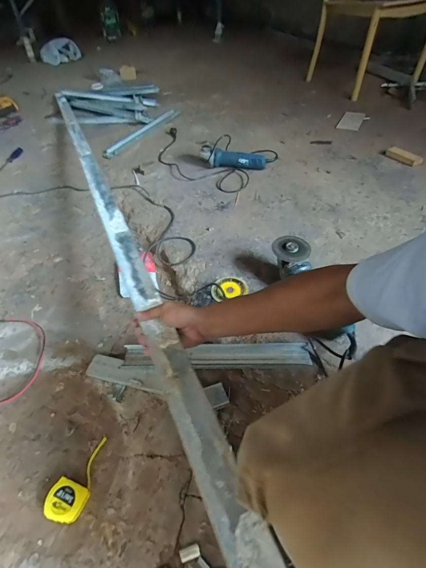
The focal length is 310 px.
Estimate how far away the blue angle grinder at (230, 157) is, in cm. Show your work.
Opposite edges: (200, 153), (266, 166)
Real size ≈ 26.9 cm
Size in the image = √((266 − 200)² + (166 − 153)²) = 67 px
Depth = focal length × real size / size in the image = 310 × 26.9 / 67 = 124.5 cm
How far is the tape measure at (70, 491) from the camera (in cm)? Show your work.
Opposite edges: (105, 437), (61, 524)
Real size ≈ 18.1 cm
Size in the image = √((105 − 61)² + (524 − 437)²) = 97 px
Depth = focal length × real size / size in the image = 310 × 18.1 / 97 = 57.8 cm
